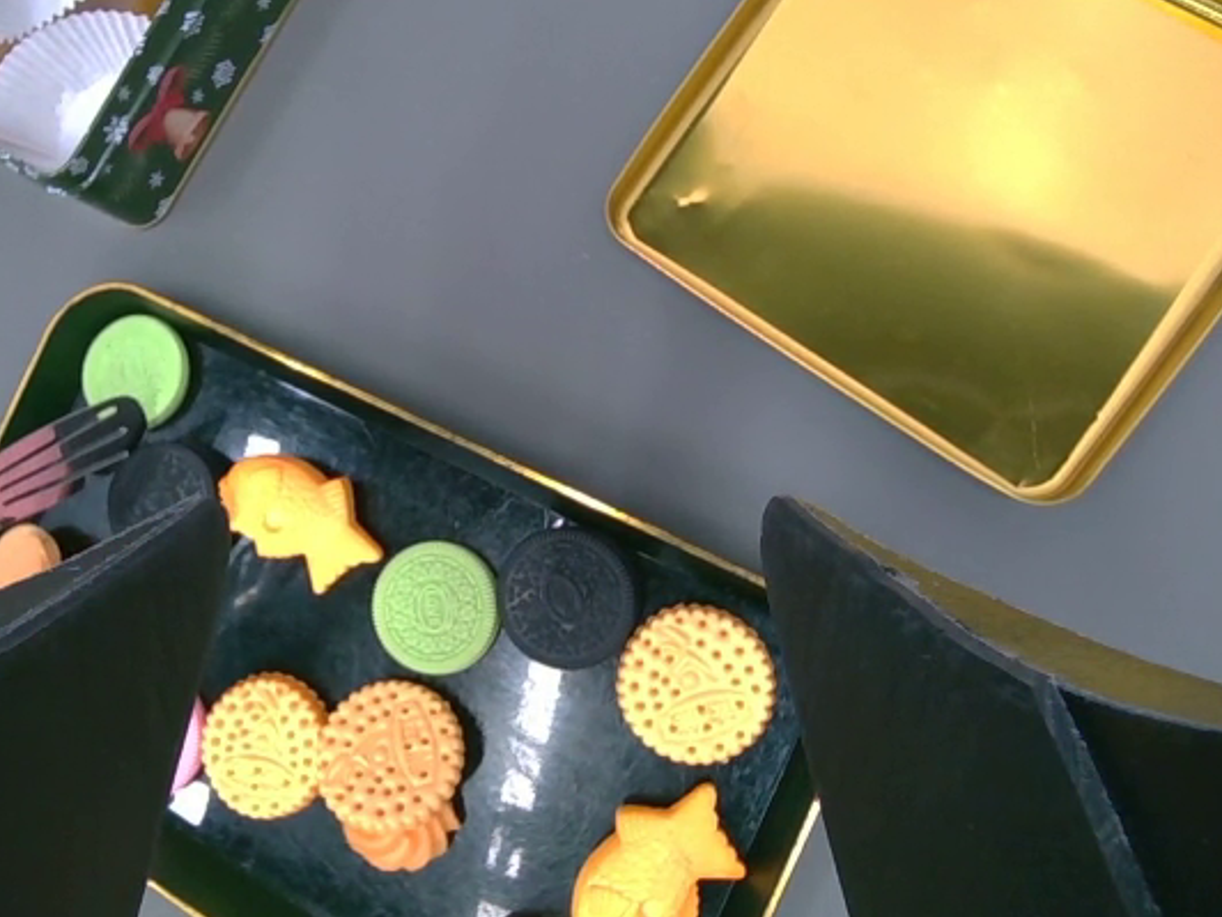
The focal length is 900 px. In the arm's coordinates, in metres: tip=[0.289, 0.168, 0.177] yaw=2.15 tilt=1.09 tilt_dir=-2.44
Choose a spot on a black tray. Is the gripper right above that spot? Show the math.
Black tray: at (557, 761)
Going straight down, the gripper lands at: (603, 551)
Gap right in the image ≈ -0.018 m
Gap up in the image ≈ -0.068 m
Image right, in the arm's axes = (cos(yaw), sin(yaw)) = (cos(2.15), sin(2.15)) = (-0.547, 0.837)
Image up, in the arm's axes = (-sin(yaw), cos(yaw)) = (-0.837, -0.547)
Move = gap right × image right + gap up × image up = -0.018 × (-0.547, 0.837) + (-0.068) × (-0.837, -0.547) = (0.067, 0.022) m
New position = tip + move = (0.289, 0.168) + (0.067, 0.022) = (0.356, 0.190) m
Length of the move = √(0.067² + 0.022²) = 0.071 m
Lined up (within 0.02 m)? 0.071 ≥ 0.02, so no
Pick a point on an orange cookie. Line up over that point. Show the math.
Orange cookie: at (694, 676)
Going straight down, the gripper lands at: (603, 551)
Gap right in the image ≈ 0.028 m
Gap up in the image ≈ -0.038 m
Image right, in the arm's axes = (cos(yaw), sin(yaw)) = (cos(2.15), sin(2.15)) = (-0.547, 0.837)
Image up, in the arm's axes = (-sin(yaw), cos(yaw)) = (-0.837, -0.547)
Move = gap right × image right + gap up × image up = 0.028 × (-0.547, 0.837) + (-0.038) × (-0.837, -0.547) = (0.016, 0.044) m
New position = tip + move = (0.289, 0.168) + (0.016, 0.044) = (0.305, 0.212) m
Length of the move = √(0.016² + 0.044²) = 0.047 m
Already lined up (within 0.02 m)? 0.047 ≥ 0.02, so no
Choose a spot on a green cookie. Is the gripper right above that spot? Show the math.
Green cookie: at (435, 612)
Going straight down, the gripper lands at: (603, 551)
Gap right in the image ≈ -0.058 m
Gap up in the image ≈ -0.019 m
Image right, in the arm's axes = (cos(yaw), sin(yaw)) = (cos(2.15), sin(2.15)) = (-0.547, 0.837)
Image up, in the arm's axes = (-sin(yaw), cos(yaw)) = (-0.837, -0.547)
Move = gap right × image right + gap up × image up = -0.058 × (-0.547, 0.837) + (-0.019) × (-0.837, -0.547) = (0.048, -0.038) m
New position = tip + move = (0.289, 0.168) + (0.048, -0.038) = (0.337, 0.130) m
Length of the move = √(0.048² + (-0.038)²) = 0.061 m
Lined up (within 0.02 m)? 0.061 ≥ 0.02, so no
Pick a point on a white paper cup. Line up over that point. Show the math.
White paper cup: at (51, 83)
Going straight down, the gripper lands at: (603, 551)
Gap right in the image ≈ -0.208 m
Gap up in the image ≈ 0.178 m
Image right, in the arm's axes = (cos(yaw), sin(yaw)) = (cos(2.15), sin(2.15)) = (-0.547, 0.837)
Image up, in the arm's axes = (-sin(yaw), cos(yaw)) = (-0.837, -0.547)
Move = gap right × image right + gap up × image up = -0.208 × (-0.547, 0.837) + 0.178 × (-0.837, -0.547) = (-0.035, -0.271) m
New position = tip + move = (0.289, 0.168) + (-0.035, -0.271) = (0.254, -0.103) m
Length of the move = √((-0.035)² + (-0.271)²) = 0.273 m
Already lined up (within 0.02 m)? 0.273 ≥ 0.02, so no
